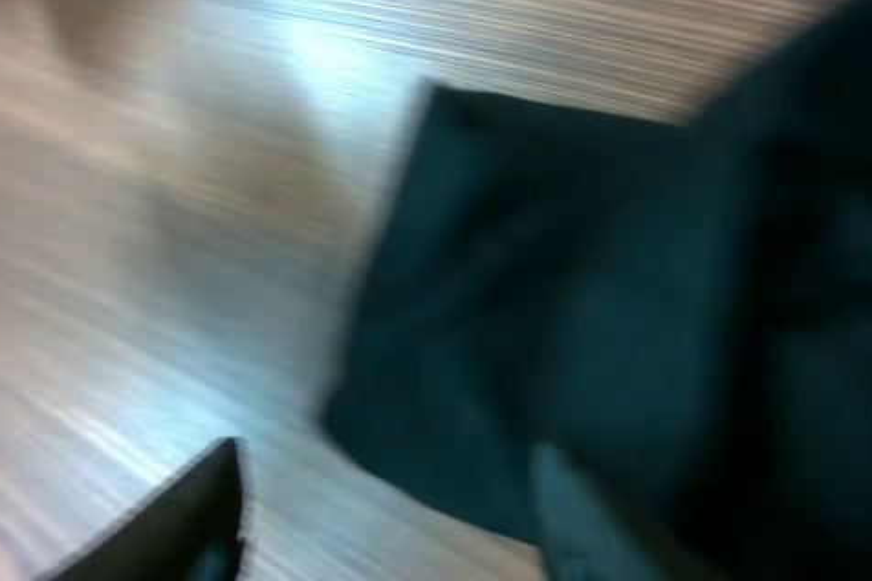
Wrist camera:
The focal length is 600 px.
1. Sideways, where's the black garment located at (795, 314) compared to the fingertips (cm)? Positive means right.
12.1
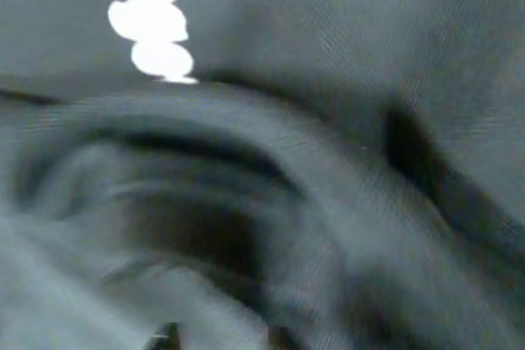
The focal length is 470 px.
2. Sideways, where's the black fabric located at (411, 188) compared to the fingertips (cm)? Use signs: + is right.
4.3
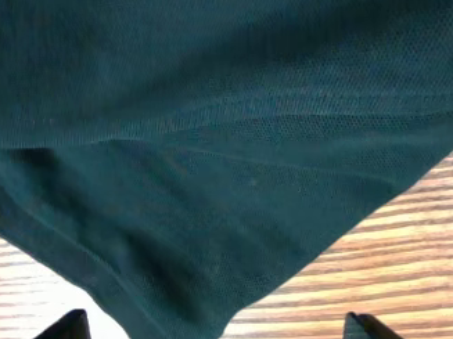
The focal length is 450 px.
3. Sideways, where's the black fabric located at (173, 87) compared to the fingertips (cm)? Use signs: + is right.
-1.6
